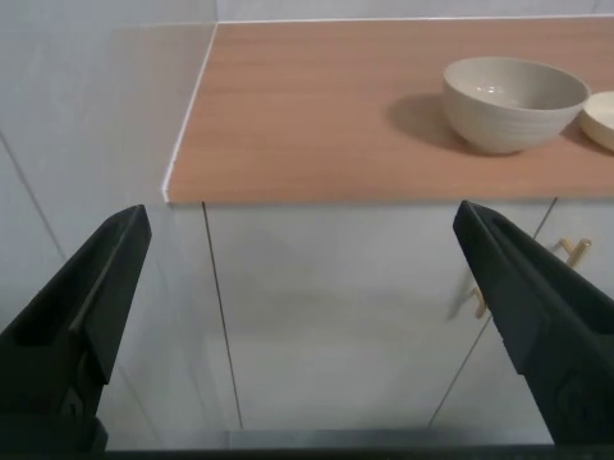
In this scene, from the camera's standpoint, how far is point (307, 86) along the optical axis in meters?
0.591

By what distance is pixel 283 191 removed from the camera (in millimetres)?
404

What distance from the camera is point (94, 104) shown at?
0.241 meters

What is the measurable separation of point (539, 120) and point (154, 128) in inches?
14.31

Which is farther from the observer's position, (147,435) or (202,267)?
(202,267)

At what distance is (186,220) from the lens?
1.433ft

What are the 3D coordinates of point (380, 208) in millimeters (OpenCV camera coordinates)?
(76, -22, 450)

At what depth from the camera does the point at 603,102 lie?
0.540m

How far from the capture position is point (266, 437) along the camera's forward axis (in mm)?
941

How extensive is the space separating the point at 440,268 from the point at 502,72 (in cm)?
24.7

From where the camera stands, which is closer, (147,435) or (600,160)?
(147,435)

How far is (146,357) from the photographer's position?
1.108ft

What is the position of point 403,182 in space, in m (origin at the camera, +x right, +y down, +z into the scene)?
(0.094, -0.048, 0.421)

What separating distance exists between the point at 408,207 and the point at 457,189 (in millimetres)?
53

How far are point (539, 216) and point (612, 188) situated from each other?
69 millimetres

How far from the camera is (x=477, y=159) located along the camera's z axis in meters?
0.464

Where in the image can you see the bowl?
[514, 102]

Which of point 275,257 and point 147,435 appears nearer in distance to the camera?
point 147,435
